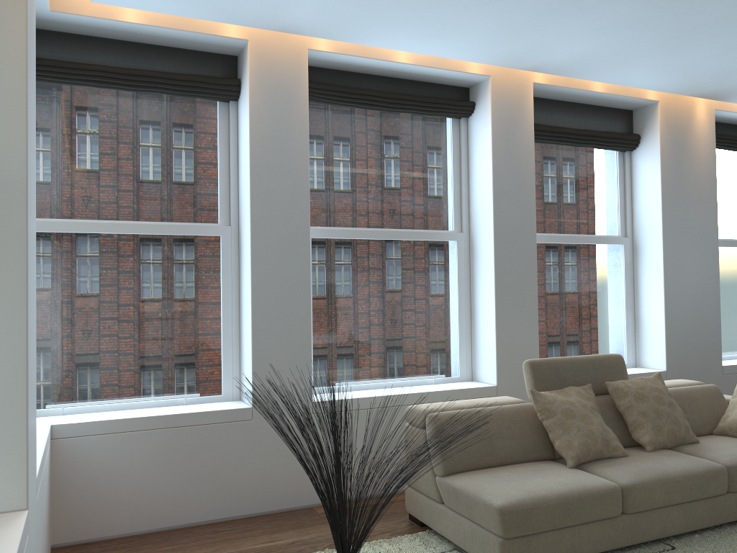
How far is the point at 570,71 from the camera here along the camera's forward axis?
4730 millimetres

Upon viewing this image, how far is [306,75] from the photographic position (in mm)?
4212

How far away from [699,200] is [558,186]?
132cm

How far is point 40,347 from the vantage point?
3.83 m

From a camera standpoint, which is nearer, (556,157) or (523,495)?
(523,495)

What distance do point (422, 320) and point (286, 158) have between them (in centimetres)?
164

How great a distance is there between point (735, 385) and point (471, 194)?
3096 millimetres

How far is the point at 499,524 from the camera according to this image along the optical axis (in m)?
3.00

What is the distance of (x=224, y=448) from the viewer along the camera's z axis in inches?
155

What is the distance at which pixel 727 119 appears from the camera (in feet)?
20.1

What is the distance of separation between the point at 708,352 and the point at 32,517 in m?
5.42

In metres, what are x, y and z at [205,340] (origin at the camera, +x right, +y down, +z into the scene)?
(-1.08, 0.43, 4.23)

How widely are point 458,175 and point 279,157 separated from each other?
1.62 m

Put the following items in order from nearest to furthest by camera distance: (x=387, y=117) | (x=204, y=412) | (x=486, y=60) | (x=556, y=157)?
(x=204, y=412), (x=486, y=60), (x=387, y=117), (x=556, y=157)

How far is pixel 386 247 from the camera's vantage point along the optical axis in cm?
479

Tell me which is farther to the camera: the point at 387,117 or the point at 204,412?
the point at 387,117

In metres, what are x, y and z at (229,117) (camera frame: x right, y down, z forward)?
(-0.95, -1.09, 4.36)

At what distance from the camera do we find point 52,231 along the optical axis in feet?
12.7

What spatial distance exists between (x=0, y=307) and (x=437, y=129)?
3641 millimetres

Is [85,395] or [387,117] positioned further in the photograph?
[387,117]

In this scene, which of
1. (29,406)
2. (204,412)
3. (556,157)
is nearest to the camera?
(29,406)

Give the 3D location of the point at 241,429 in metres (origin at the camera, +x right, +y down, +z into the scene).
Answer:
(-0.79, 0.95, 3.97)

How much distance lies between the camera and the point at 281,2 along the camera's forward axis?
354 cm
